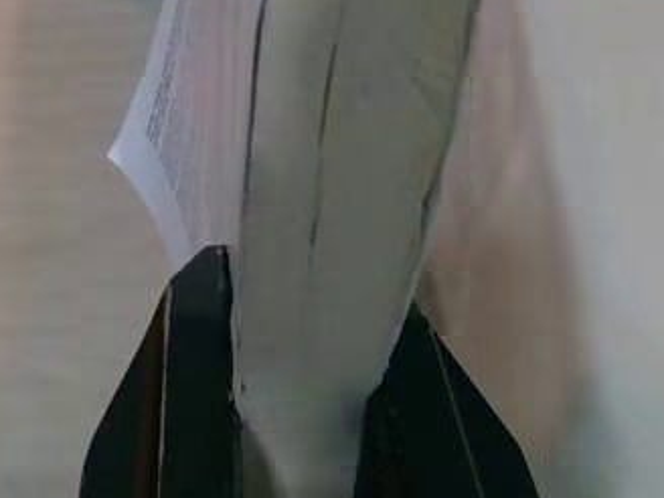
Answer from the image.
How far is pixel x=602, y=381 from where the picture was taken? Roughly is fine.

29 cm, roughly.

As seen in the photo, which lies farther from the camera: pixel x=288, y=298 or pixel x=577, y=98?

Pixel x=577, y=98 is farther.

Depth of pixel x=341, y=314 from the viewer? Roughly is fine.

Around 7 cm.

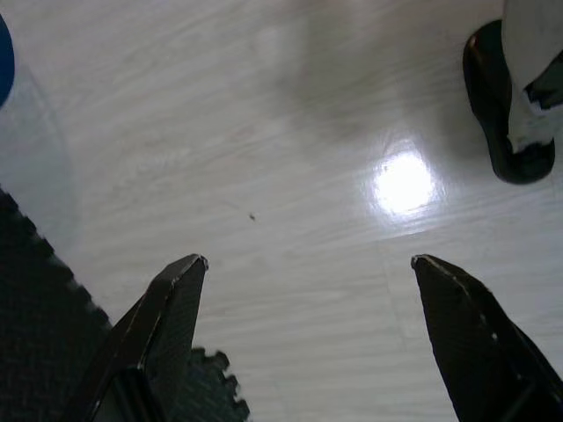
How far is pixel x=507, y=232 from where the picture was taken? Roughly is fine.

47 cm, roughly.

Depth of pixel x=349, y=211 from the viewer? Roughly is fine.

Around 51 cm.

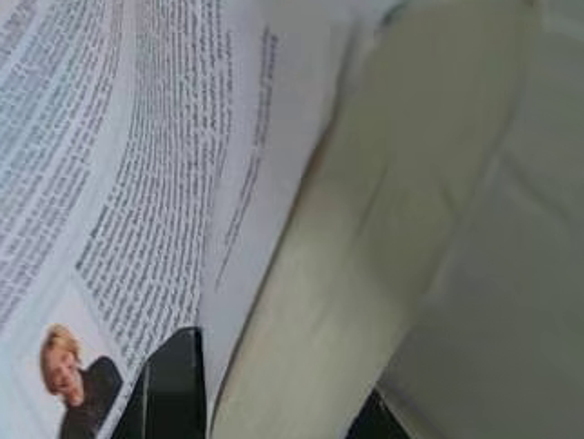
How far is pixel x=29, y=15 from where the picture was taken? Roughly is fine.

23 cm, roughly.

Depth of pixel x=71, y=48 from the viewer? Roughly is fine.

Around 20 cm.

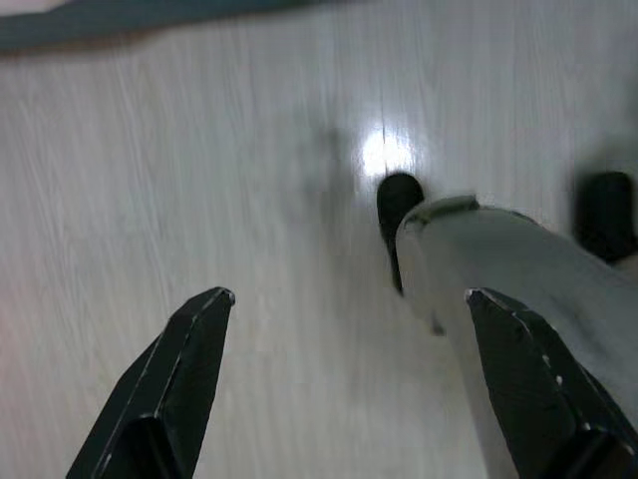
How far is pixel x=484, y=24 from where the picture was taken? Roughly is fine.

56 cm, roughly.

Depth of pixel x=49, y=168 from the viewer? Roughly is fine.

Around 69 cm.

